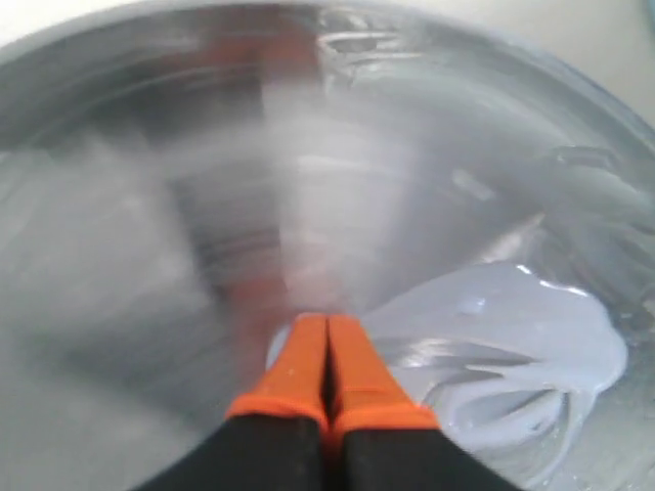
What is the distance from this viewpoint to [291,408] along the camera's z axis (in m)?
0.08

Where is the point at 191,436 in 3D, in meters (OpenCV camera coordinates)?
(-0.031, 0.050, 0.120)

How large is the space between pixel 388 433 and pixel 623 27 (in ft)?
0.39

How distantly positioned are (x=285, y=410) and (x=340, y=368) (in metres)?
0.02

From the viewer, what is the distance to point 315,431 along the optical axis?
72 millimetres

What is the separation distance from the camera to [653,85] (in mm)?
133

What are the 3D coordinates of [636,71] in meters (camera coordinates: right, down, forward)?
(0.080, -0.039, 0.131)

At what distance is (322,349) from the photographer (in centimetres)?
9.9

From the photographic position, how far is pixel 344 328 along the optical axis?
108 mm

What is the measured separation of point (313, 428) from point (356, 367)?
0.02 m

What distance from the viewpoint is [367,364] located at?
0.09 m

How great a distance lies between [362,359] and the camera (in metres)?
0.10

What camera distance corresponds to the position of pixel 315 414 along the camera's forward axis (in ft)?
0.25

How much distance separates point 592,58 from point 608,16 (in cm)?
1.2

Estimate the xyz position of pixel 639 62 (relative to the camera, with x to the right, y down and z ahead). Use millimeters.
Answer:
(81, -41, 132)

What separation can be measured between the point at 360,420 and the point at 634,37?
4.73 inches

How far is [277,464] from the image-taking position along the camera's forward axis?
6.3cm

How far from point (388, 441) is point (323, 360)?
0.089 ft
